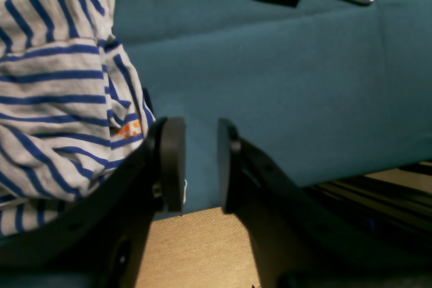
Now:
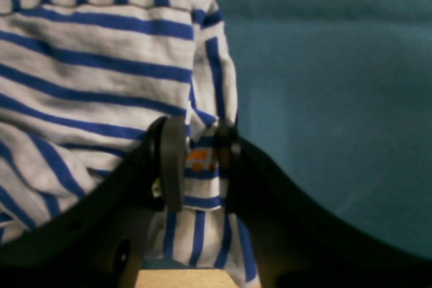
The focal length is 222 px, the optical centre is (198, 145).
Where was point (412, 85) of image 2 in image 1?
[226, 68]
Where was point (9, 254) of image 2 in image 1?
on the gripper
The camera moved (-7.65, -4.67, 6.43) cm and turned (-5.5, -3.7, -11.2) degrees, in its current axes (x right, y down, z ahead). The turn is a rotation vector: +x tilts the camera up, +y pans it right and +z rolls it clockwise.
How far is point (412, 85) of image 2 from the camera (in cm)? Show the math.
Same point in image 1: (226, 68)
Lens distortion: small
With the camera's turn undone = (226, 68) rotated by (5.5, 3.7, 11.2) degrees = (259, 51)
Disparity in x = 259 − 412 = -153 px
Pixels from centre = 259 − 198 = 61 px
Depth = (focal length × move right − pixels from centre × move ahead) ÷ disparity = (222 × (-7.65) − 61 × 6.43) ÷ (-153) = (-1698.3 − 392.23) ÷ (-153) = -2090.53 ÷ (-153) = 13.7 cm
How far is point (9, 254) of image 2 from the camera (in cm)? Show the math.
Same point in image 1: it moves with the camera, so can't triangulate
Estimated depth ≈ 4.6 cm
